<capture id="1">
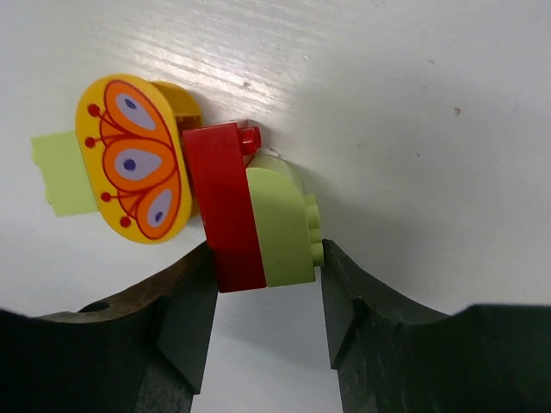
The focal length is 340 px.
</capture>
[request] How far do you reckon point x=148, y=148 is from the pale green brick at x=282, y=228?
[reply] 0.056 m
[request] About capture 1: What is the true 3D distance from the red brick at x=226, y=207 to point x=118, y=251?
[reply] 0.081 m
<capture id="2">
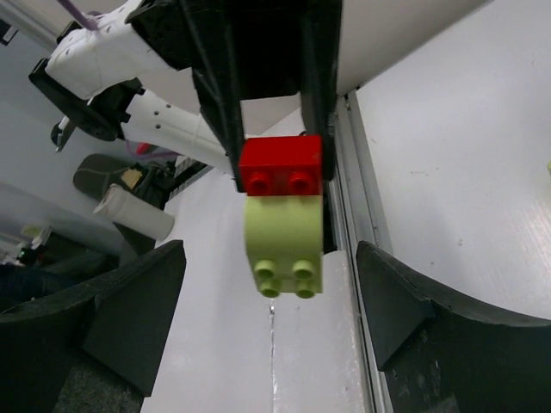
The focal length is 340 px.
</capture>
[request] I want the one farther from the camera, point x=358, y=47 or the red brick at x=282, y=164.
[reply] point x=358, y=47
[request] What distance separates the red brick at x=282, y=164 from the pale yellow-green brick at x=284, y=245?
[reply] 0.034 m
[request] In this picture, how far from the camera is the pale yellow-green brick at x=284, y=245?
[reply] 0.139 m
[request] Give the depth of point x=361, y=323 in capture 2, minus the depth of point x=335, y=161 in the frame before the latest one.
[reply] 0.298 m
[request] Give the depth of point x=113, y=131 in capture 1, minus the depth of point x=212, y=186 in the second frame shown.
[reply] -0.786 m
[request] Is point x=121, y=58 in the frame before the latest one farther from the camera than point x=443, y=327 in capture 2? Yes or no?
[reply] yes
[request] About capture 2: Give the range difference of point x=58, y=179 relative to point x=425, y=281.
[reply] 2.416 m
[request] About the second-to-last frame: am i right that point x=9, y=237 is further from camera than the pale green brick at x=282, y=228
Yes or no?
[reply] yes
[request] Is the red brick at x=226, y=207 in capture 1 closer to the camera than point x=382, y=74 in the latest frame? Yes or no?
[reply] yes
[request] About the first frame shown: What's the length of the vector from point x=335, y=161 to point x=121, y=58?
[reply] 0.102 m
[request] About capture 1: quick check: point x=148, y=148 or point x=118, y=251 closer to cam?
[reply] point x=148, y=148
